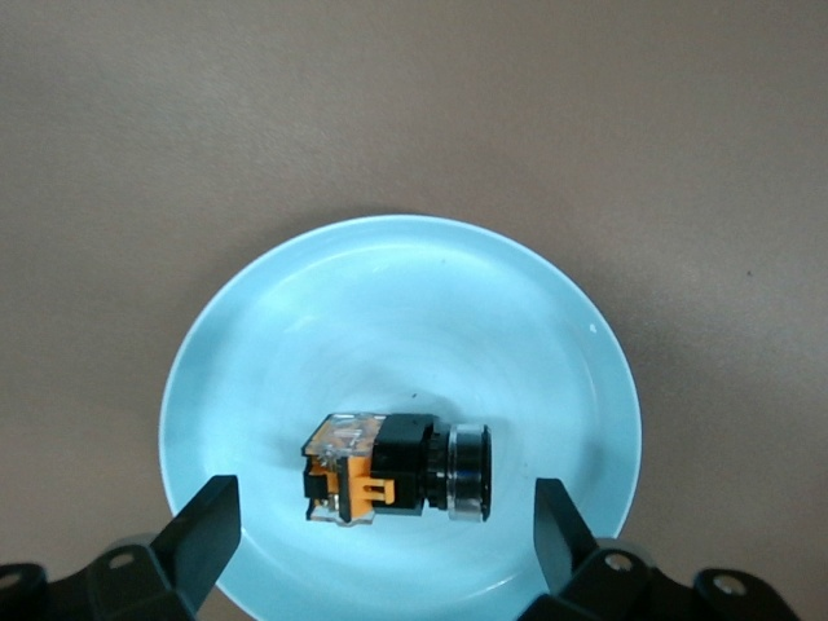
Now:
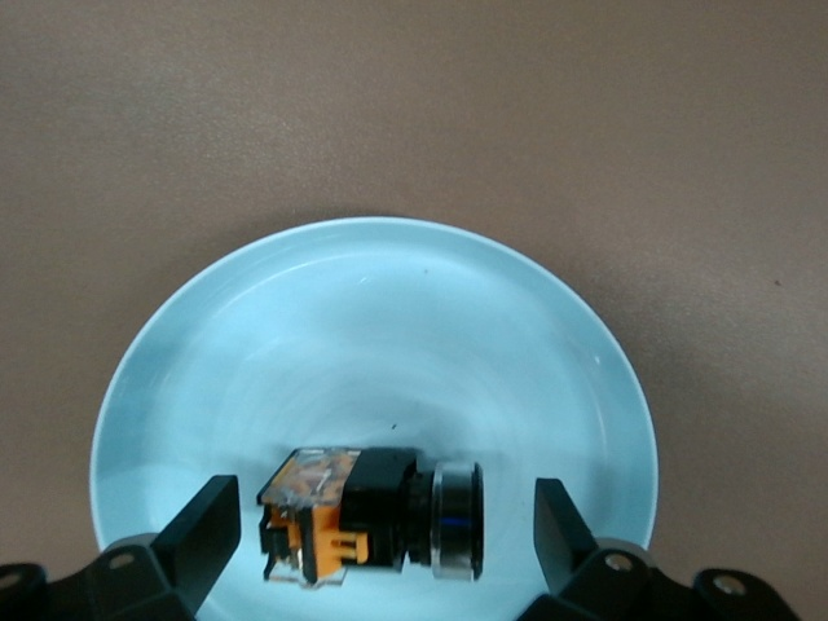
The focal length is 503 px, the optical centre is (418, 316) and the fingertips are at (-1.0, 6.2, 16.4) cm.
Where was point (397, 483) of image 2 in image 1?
[418, 440]
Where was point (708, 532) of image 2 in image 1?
[687, 490]
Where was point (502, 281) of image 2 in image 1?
[509, 270]
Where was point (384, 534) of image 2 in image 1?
[408, 482]
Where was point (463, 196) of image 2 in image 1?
[476, 196]
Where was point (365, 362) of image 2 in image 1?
[390, 339]
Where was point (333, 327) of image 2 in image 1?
[363, 309]
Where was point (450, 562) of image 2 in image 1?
[463, 505]
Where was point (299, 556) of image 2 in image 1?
[336, 500]
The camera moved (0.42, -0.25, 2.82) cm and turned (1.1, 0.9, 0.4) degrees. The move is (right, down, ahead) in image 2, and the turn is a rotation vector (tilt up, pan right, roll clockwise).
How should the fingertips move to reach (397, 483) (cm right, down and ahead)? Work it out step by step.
Same point in image 1: (418, 440)
Lens distortion: small
Corrected for the turn = (418, 440) rotated by (-1.1, -0.9, -0.4) degrees = (411, 450)
Shift in y = 450 − 483 = -33 px
Pixels from centre = 450 − 316 = 134 px
Depth = (focal length × move down − pixels from centre × move ahead) ÷ shift = (503 × (-0.25) − 134 × 2.82) ÷ (-33) = (-125.75 − 377.88) ÷ (-33) = -503.63 ÷ (-33) = 15.3 cm
Right of the camera = (x − centre x) × depth ÷ focal length = (397 − 418) × 15.3 ÷ 503 = -0.6 cm
Down from the camera = (y − centre y) × depth ÷ focal length = (483 − 316) × 15.3 ÷ 503 = 5.1 cm
From the fingertips = (right, down, depth) − fingertips = (-0.6, 5.1, 15.3) − (-1.0, 6.2, 16.4) = (0.4, -1.1, -1.1) cm
Between the fingers? maybe
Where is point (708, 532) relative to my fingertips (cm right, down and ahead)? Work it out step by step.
Same point in image 1: (687, 490)
Lens distortion: small
Corrected for the turn = (687, 490) rotated by (-1.1, -0.9, -0.4) degrees = (680, 498)
Shift in y = 498 − 532 = -34 px
Pixels from centre = 498 − 316 = 182 px
Depth = (focal length × move down − pixels from centre × move ahead) ÷ shift = (503 × (-0.25) − 182 × 2.82) ÷ (-34) = (-125.75 − 513.24) ÷ (-34) = -638.99 ÷ (-34) = 18.8 cm
Right of the camera ≈ 11.0 cm
Down from the camera ≈ 8.2 cm
From the fingertips = (right, down, depth) − fingertips = (11.0, 8.2, 18.8) − (-1.0, 6.2, 16.4) = (12.0, 2.0, 2.4) cm
Between the fingers? no
